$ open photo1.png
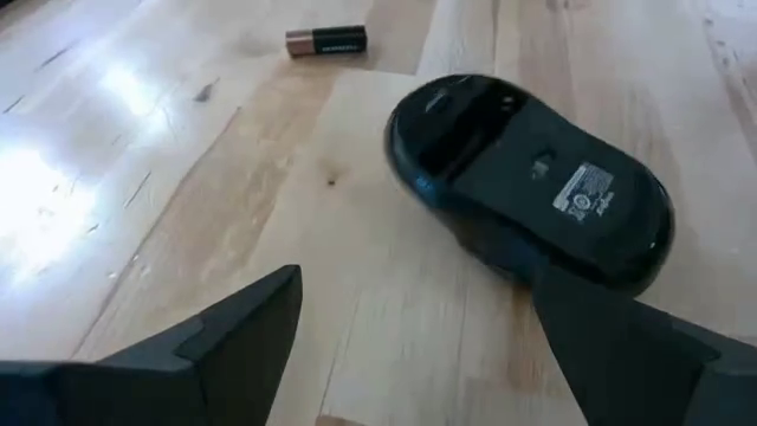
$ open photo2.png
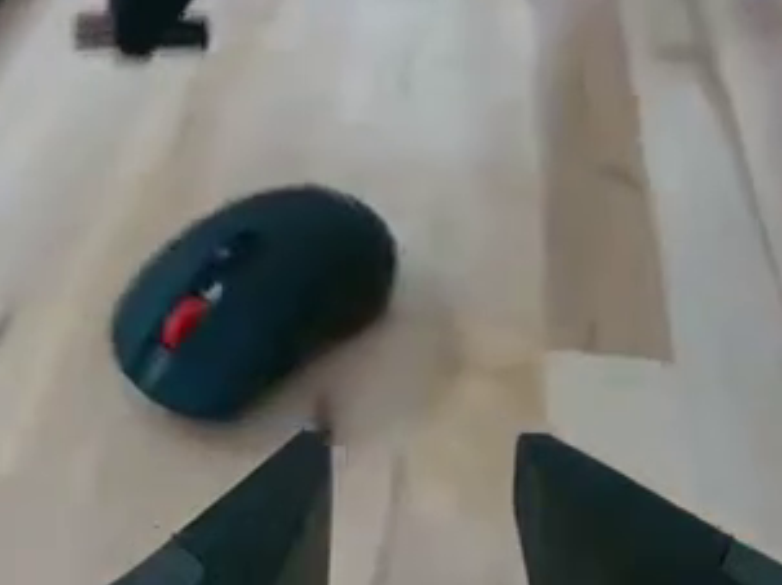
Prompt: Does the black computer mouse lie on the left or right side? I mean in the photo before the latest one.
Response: Right

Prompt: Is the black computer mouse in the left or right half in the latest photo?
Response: Left

